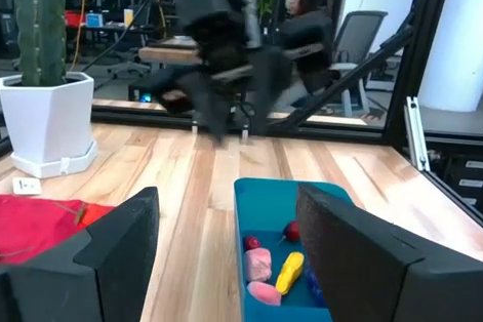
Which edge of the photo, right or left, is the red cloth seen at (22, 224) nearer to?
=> left
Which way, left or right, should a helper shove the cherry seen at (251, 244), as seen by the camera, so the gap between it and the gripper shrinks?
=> left
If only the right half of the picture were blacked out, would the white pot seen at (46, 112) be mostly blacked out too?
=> no
